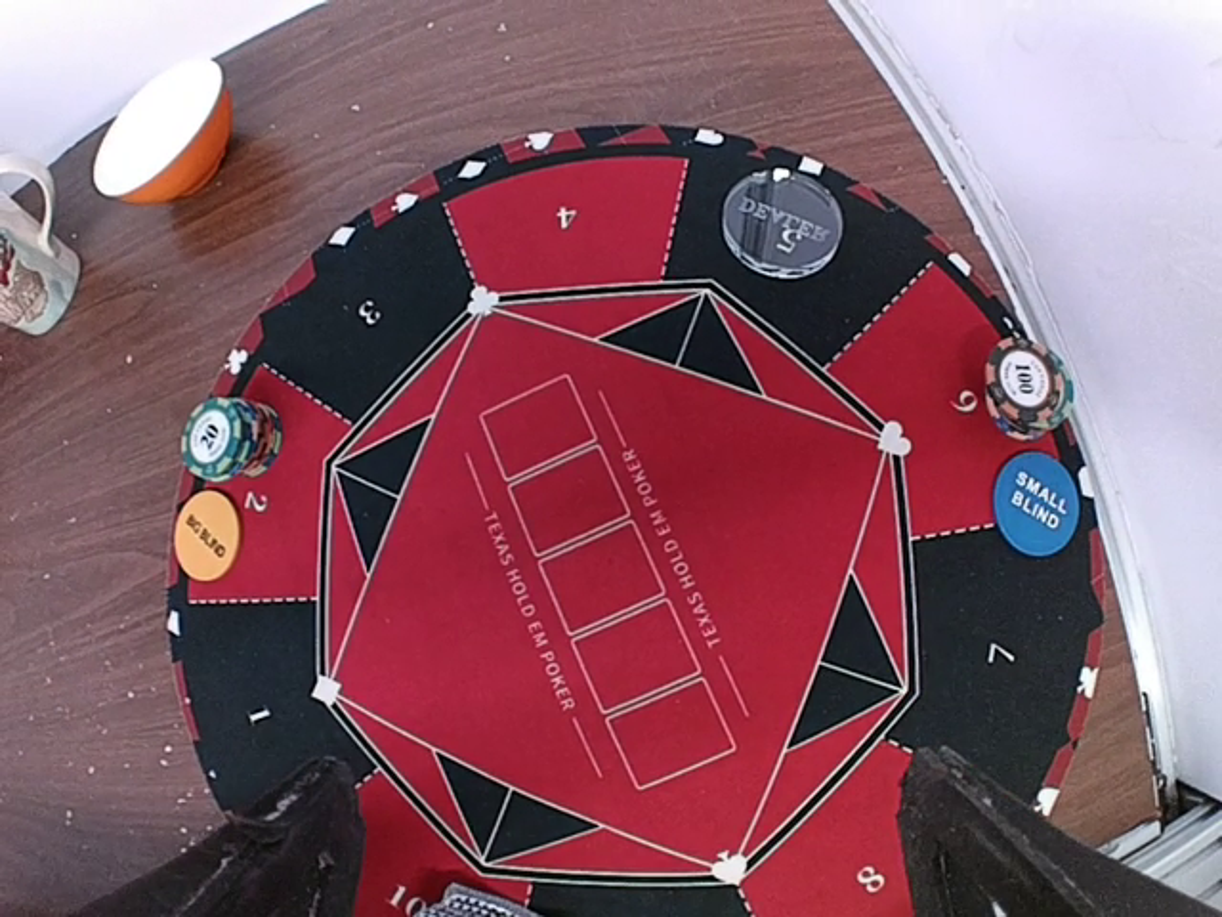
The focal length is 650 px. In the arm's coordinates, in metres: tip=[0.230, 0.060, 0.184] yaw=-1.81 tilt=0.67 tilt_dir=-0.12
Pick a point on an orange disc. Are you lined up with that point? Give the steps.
Orange disc: pixel (210, 526)
Spot straight below the gripper: (669, 690)
Error right in the image ~ -0.240 m
Error up in the image ~ 0.071 m
Image right, in the arm's axes = (cos(yaw), sin(yaw)) = (cos(-1.81), sin(-1.81)) = (-0.237, -0.972)
Image up, in the arm's axes = (-sin(yaw), cos(yaw)) = (0.972, -0.237)
Move = error right * image right + error up * image up = -0.240 * (-0.237, -0.972) + 0.071 * (0.972, -0.237) = (0.126, 0.216) m
Target = tip + move = (0.230, 0.060) + (0.126, 0.216) = (0.356, 0.276) m
Length of the move = sqrt(0.126**2 + 0.216**2) = 0.250 m
Lined up (within 0.02 m)? 0.250 >= 0.02, so no
